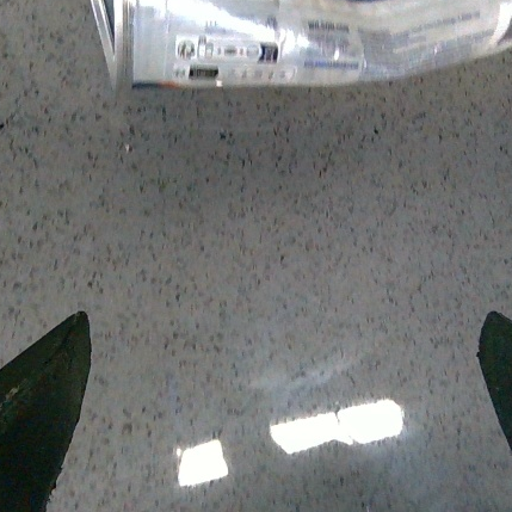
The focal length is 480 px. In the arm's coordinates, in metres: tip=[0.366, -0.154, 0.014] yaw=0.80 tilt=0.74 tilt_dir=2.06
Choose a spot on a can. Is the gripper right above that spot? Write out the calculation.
Can: at (196, 13)
Going straight down, the gripper lands at: (182, 322)
Gap right in the image: about -0.014 m (as if seen from straight overhead; perspective puts the point's pixel right of the landing spot)
Gap up in the image: about 0.098 m
Image right, in the arm's axes = (cos(yaw), sin(yaw)) = (cos(0.80), sin(0.80)) = (0.697, 0.717)
Image up, in the arm's axes = (-sin(yaw), cos(yaw)) = (-0.717, 0.697)
Move = gap right * image right + gap up * image up = -0.014 * (0.697, 0.717) + 0.098 * (-0.717, 0.697) = (-0.080, 0.058) m
New position = tip + move = (0.366, -0.154) + (-0.080, 0.058) = (0.286, -0.096) m
Length of the move = sqrt((-0.080)^2 + 0.058^2) = 0.099 m
Lined up (within 0.02 m)? 0.099 >= 0.02, so no
